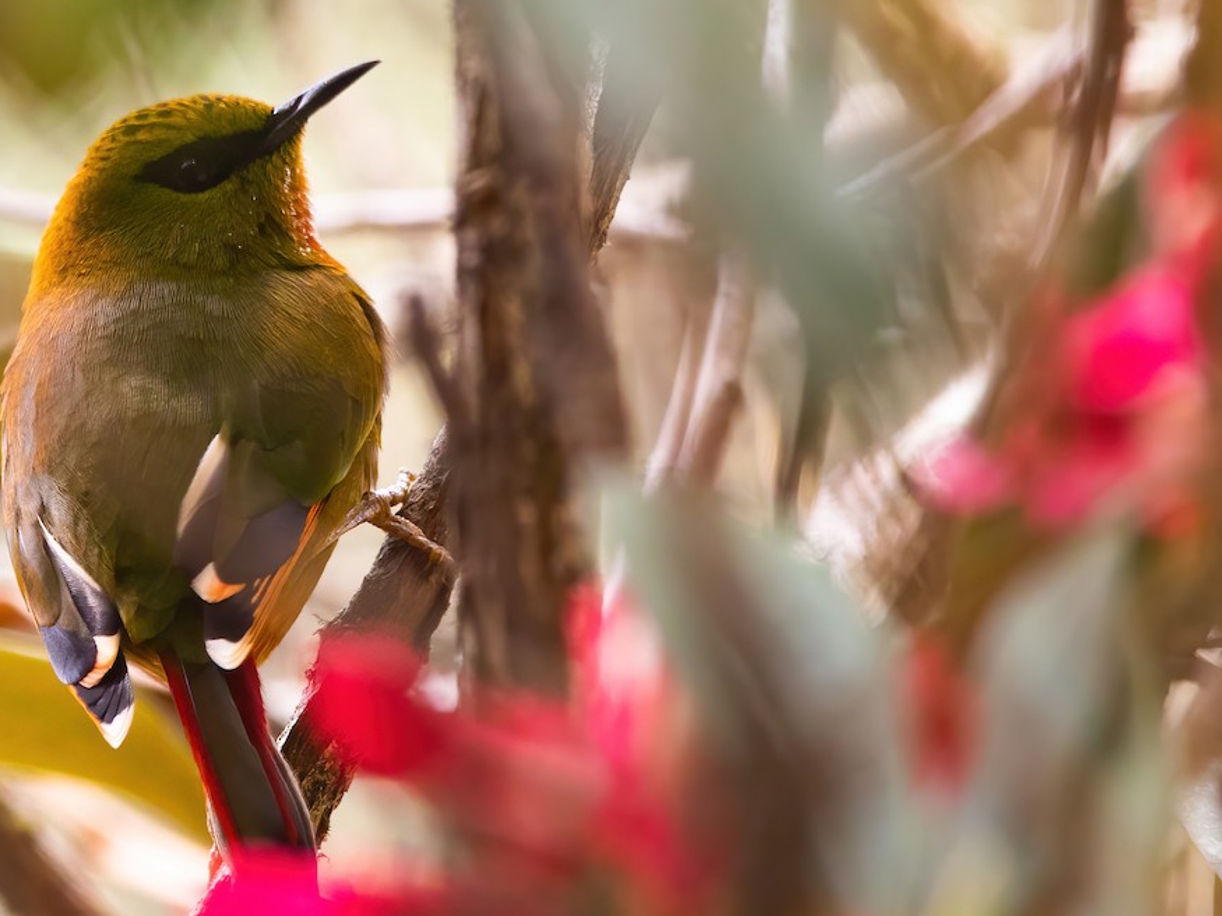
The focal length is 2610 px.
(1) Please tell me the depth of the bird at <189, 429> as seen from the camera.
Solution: 34.9 centimeters.
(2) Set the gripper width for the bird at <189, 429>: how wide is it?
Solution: 5.1 centimeters.
